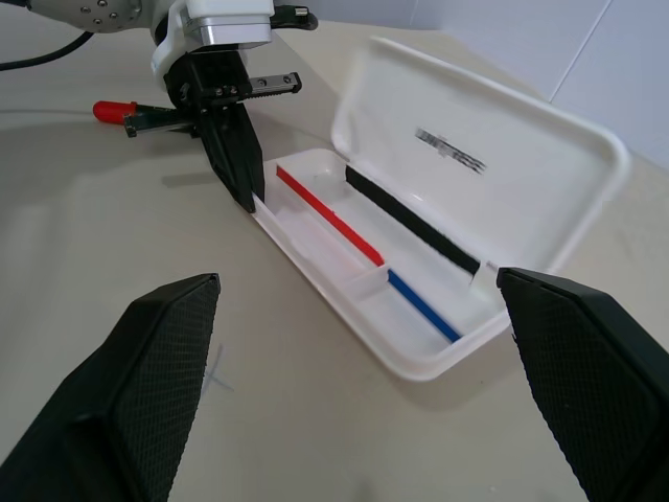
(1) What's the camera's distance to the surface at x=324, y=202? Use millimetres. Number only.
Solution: 332
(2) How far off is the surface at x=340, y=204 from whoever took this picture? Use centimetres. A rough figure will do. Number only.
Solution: 33
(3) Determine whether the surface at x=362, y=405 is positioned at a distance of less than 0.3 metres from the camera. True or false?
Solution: true
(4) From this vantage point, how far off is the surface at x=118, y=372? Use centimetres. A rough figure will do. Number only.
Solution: 6
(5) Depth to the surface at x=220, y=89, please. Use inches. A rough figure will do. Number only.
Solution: 11
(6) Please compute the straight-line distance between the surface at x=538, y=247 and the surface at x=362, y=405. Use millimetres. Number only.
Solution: 144
